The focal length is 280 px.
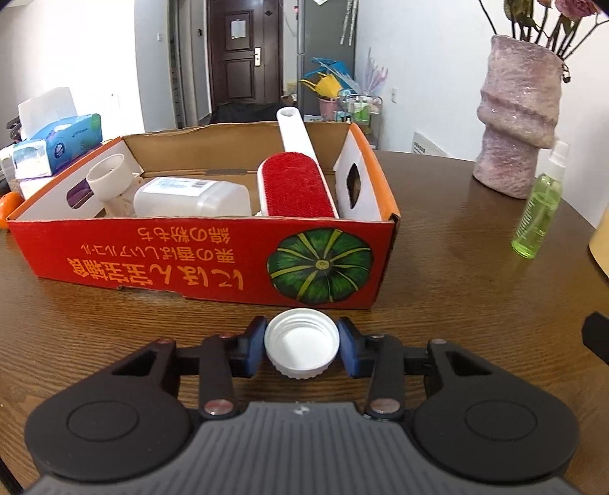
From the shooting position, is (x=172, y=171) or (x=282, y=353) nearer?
(x=282, y=353)

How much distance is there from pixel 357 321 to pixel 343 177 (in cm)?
17.1

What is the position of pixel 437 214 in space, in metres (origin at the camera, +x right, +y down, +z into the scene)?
(0.147, -0.043, 0.285)

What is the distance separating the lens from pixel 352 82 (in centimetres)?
182.7

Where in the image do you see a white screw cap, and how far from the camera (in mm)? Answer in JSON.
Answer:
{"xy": [302, 344], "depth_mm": 138}

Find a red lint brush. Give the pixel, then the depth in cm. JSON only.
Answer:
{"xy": [295, 188], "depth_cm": 20.9}

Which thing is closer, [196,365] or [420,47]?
[196,365]

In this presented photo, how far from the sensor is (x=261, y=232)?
143 mm

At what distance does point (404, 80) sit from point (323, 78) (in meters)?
1.074

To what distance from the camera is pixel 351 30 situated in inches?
80.61

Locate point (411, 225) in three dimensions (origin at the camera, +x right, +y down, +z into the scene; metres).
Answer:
(0.106, -0.028, 0.265)

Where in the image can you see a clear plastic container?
[190,198]

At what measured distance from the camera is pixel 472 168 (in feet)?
1.395

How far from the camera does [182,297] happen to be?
18.7cm

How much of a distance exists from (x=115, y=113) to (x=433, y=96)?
255.6cm

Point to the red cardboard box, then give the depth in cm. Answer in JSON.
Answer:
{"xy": [213, 255], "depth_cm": 15.5}

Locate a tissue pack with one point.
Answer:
(57, 144)

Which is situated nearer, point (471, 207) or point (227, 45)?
point (471, 207)

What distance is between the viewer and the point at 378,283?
0.165 m

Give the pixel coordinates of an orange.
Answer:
(9,207)

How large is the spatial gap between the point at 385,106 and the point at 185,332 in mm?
1847

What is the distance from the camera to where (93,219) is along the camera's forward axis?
14.1 centimetres

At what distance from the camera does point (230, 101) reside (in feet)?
12.882
